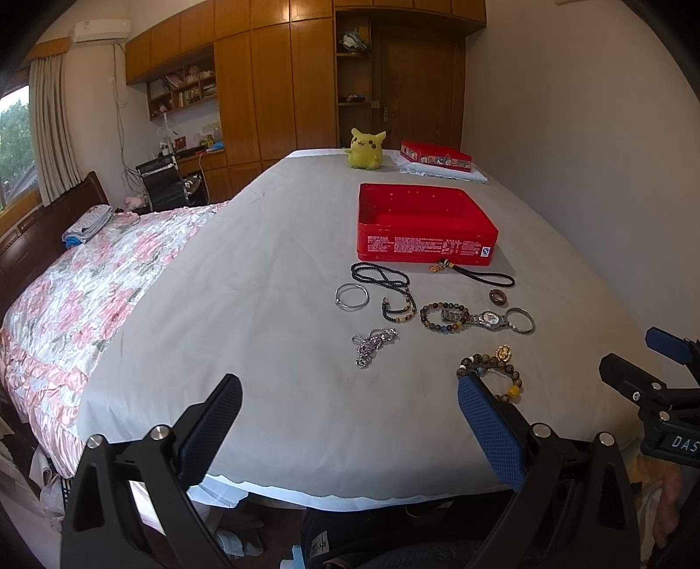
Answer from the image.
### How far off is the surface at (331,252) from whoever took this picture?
47.0 centimeters or so.

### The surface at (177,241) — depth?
It's 125.4 centimeters away.

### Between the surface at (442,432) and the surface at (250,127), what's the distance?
Just about 266.3 centimeters.

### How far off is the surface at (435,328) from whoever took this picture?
I'd say 32.6 centimeters.

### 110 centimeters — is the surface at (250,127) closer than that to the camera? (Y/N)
N

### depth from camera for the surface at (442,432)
Maybe 22.7 centimeters.

